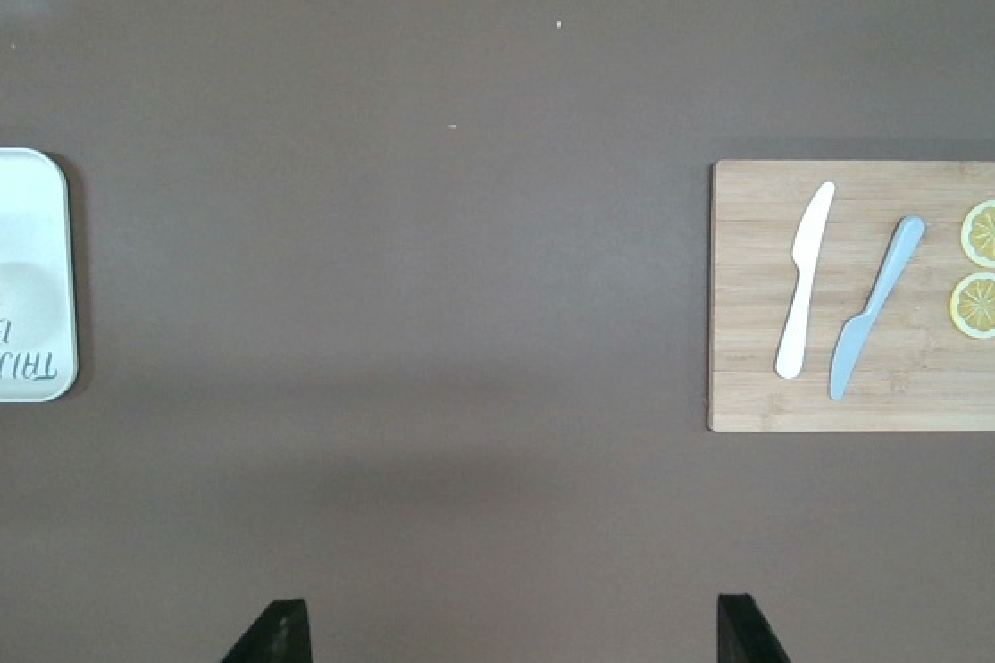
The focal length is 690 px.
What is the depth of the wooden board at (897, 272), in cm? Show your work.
True span ≈ 23.6 cm
Opposite edges: (897, 161), (897, 429)
Apparent span = 429 − 161 = 268 px
Depth = focal length × true span / apparent span = 690 × 23.6 / 268 = 60.8 cm
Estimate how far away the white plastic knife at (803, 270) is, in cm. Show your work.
True span ≈ 16.7 cm
Opposite edges: (784, 378), (819, 188)
Apparent span = √((819 − 784)² + (378 − 188)²) = 193 px
Depth = focal length × true span / apparent span = 690 × 16.7 / 193 = 59.7 cm
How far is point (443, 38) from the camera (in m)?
0.60
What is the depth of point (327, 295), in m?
0.61
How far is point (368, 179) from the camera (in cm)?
60.5
